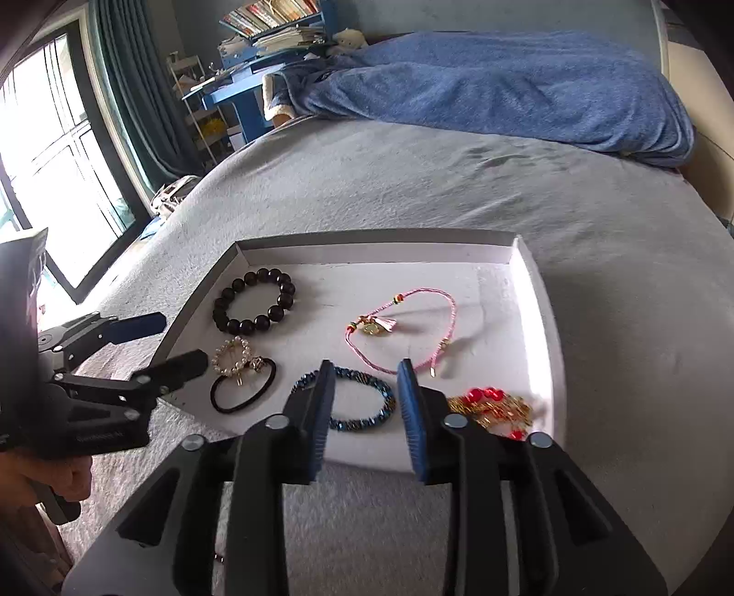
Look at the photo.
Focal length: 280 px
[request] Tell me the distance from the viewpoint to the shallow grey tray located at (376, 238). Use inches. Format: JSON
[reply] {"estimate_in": 10.0}
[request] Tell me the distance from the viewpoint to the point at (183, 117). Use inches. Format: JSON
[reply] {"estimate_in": 54.7}
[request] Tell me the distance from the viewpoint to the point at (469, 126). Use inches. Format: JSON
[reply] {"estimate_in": 24.4}
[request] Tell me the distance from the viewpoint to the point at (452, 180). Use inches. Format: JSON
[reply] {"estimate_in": 14.7}
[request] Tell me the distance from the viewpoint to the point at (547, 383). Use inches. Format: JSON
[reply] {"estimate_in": 5.5}
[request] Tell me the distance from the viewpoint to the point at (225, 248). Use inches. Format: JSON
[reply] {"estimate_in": 14.1}
